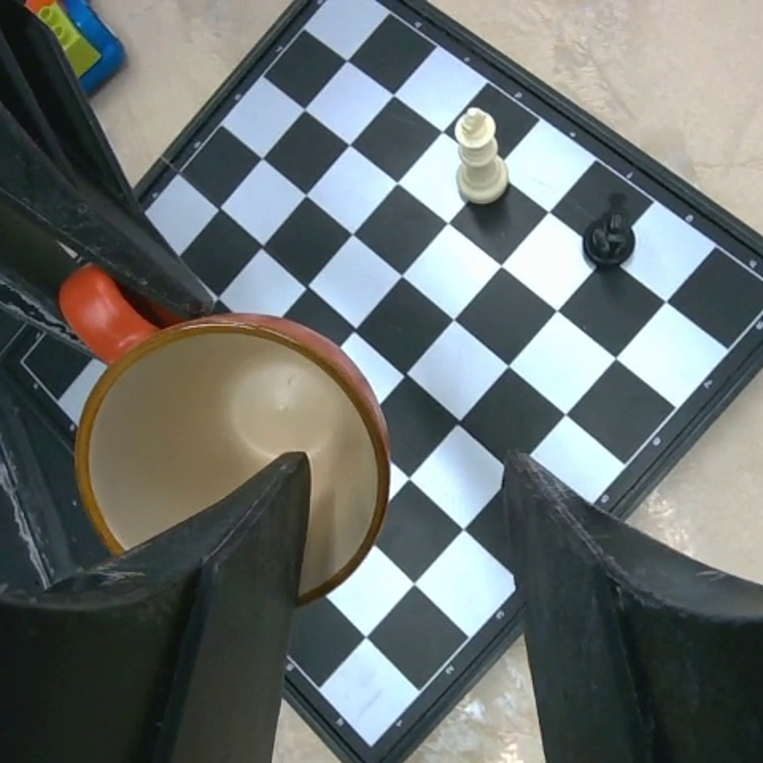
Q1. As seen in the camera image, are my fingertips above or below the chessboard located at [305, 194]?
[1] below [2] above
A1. 1

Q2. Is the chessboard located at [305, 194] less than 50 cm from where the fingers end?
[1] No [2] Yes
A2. 2

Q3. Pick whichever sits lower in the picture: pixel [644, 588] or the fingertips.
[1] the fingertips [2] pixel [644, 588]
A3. 2

